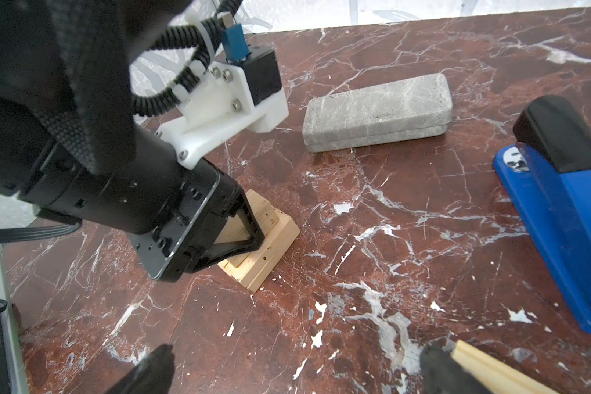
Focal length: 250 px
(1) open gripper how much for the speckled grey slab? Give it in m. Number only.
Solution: 0.071
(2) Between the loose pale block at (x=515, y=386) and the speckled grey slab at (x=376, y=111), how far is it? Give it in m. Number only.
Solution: 0.245
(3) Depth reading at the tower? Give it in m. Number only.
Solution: 0.244
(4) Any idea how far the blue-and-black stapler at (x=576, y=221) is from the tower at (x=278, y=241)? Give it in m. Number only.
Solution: 0.212
